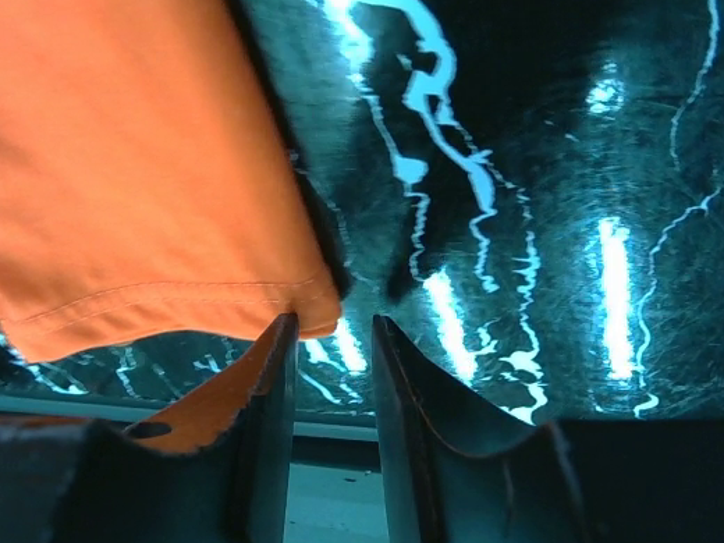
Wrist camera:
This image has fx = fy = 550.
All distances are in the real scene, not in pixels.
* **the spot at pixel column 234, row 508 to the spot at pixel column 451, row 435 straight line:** 2.9 centimetres
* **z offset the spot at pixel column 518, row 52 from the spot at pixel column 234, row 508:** 3.3 centimetres
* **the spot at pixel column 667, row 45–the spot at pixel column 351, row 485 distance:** 21.2 centimetres
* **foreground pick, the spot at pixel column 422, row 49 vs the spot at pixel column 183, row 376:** The spot at pixel column 422, row 49
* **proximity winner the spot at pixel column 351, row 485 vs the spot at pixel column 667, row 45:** The spot at pixel column 667, row 45
